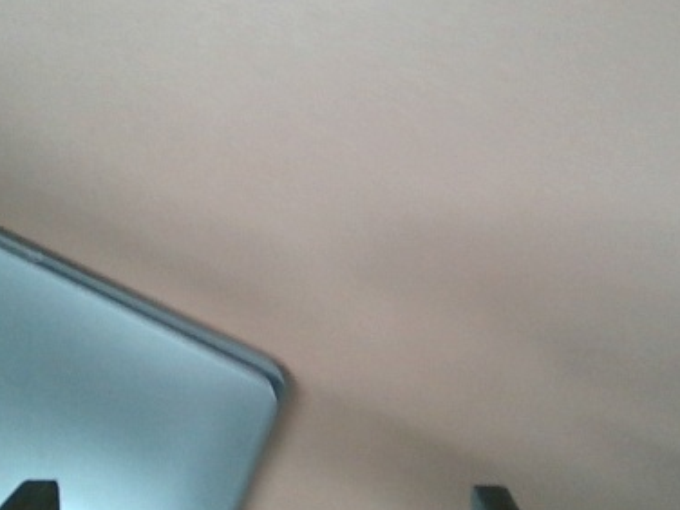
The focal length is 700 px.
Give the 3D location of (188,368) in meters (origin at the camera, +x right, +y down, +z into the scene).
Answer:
(-0.066, 0.050, 0.306)

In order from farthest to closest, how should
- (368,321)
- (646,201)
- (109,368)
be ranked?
(109,368), (368,321), (646,201)

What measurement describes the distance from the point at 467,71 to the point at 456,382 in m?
0.12

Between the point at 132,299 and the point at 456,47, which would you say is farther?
the point at 132,299

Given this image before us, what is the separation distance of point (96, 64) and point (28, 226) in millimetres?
82

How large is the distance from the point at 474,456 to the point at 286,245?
0.388ft

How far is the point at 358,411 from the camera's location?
0.990ft

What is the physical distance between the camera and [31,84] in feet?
0.98

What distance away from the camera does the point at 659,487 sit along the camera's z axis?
283 mm

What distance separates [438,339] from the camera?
0.29m

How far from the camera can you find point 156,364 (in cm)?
30.8

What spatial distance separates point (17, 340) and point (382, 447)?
0.574 feet

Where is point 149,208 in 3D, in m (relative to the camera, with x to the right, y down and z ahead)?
(-0.083, -0.020, 0.301)

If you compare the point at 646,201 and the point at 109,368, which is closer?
the point at 646,201

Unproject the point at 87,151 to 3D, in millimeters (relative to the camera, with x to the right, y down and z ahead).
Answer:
(-110, -45, 302)

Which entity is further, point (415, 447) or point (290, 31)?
point (415, 447)

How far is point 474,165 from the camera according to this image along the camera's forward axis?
10.66 inches

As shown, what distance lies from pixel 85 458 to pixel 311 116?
19.2 cm

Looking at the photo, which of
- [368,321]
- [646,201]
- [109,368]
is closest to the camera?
[646,201]

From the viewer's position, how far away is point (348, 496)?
31.1cm

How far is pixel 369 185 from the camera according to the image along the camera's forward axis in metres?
0.28

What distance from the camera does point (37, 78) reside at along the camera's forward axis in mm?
300
